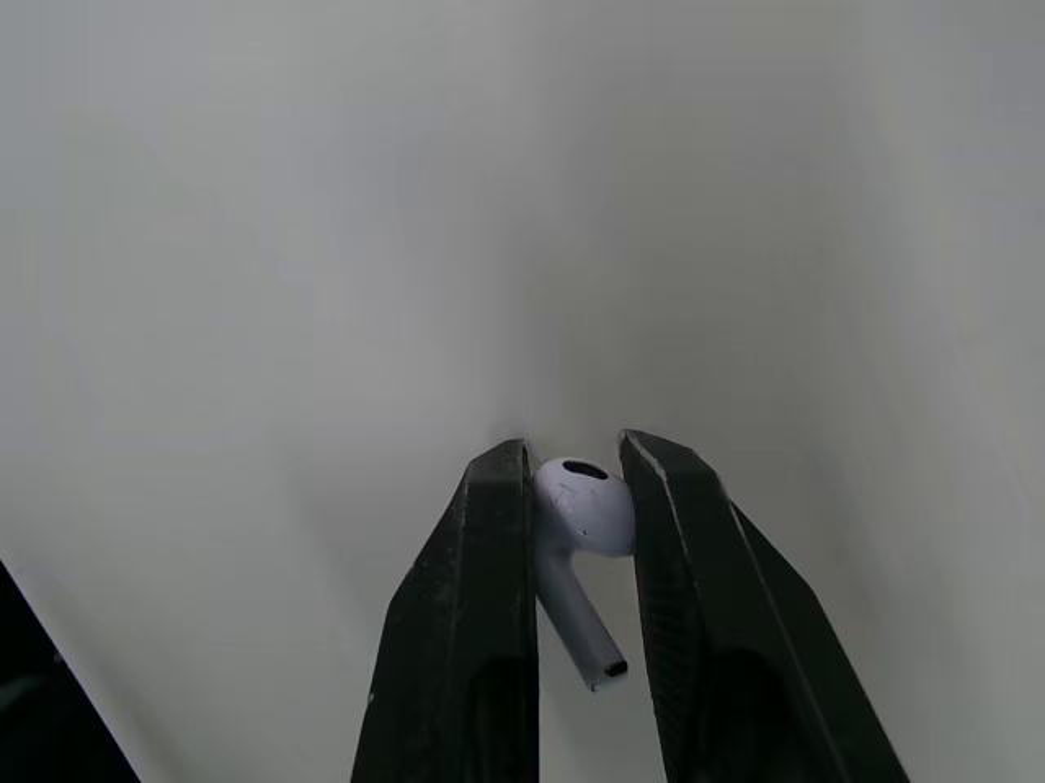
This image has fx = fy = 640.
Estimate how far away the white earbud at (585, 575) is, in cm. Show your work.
Real size ≈ 2.9 cm
Opposite edges: (583, 460), (587, 685)
Apparent size = √((587 - 583)² + (685 - 460)²) = 225 px
Depth = focal length × real size / apparent size = 640 × 2.9 / 225 = 8.2 cm
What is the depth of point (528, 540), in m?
0.072
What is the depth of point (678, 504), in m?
0.074
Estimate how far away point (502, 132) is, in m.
0.093
